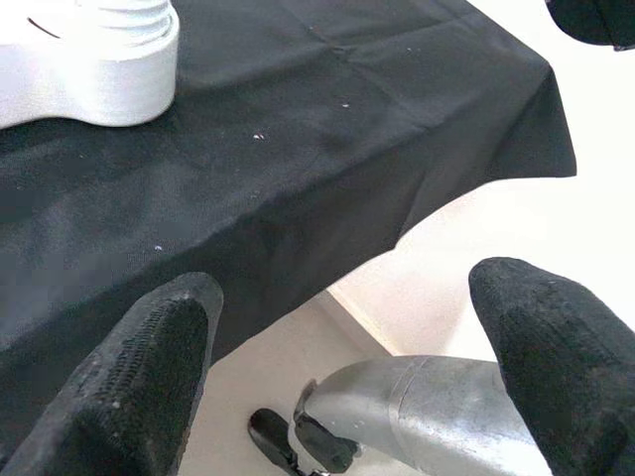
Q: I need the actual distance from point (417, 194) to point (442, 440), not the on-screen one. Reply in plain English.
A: Somewhere around 7.2 inches.
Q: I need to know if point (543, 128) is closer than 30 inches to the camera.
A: Yep
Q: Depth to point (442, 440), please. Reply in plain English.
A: It's about 11.7 inches away.
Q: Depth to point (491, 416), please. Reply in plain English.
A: Its depth is about 10.9 inches.
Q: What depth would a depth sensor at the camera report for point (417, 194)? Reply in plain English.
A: Somewhere near 11.5 inches.
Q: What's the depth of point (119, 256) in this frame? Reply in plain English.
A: Its depth is about 5.8 inches.
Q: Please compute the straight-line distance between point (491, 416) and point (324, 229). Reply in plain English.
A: Roughly 7.1 inches.
